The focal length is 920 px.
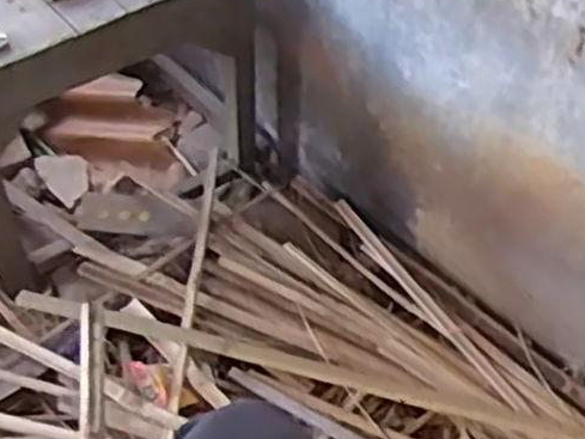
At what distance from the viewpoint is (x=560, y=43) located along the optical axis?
874 millimetres

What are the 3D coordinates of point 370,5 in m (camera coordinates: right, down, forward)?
(0.091, -0.252, 1.068)

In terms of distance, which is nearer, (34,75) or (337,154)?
(34,75)

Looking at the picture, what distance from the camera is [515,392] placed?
108.7 centimetres

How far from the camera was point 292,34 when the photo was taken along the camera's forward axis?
124.0 centimetres

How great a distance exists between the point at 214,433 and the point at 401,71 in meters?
0.636

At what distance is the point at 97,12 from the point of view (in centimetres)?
104.0

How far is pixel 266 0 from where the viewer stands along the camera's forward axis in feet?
3.982

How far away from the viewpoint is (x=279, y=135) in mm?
1392

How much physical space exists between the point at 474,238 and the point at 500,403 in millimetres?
208

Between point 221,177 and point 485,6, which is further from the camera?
point 221,177

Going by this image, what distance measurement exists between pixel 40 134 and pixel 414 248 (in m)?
0.625

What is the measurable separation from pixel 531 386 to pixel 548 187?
257 mm

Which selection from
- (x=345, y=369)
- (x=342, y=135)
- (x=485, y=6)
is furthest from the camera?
(x=342, y=135)

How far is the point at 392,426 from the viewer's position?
112.6 cm

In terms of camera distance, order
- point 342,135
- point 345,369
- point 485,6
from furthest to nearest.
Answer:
point 342,135 > point 345,369 > point 485,6

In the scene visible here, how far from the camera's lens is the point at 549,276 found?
108.0 centimetres

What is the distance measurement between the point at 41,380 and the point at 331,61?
1.799 ft

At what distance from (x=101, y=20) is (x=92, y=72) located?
0.200 ft

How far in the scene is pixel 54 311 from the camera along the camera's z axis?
3.950 feet

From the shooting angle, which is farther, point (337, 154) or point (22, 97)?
point (337, 154)

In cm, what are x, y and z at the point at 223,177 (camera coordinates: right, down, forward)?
(-10.4, -6.3, 137.3)

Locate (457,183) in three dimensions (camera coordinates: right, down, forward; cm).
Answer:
(20.2, -4.4, 112.0)
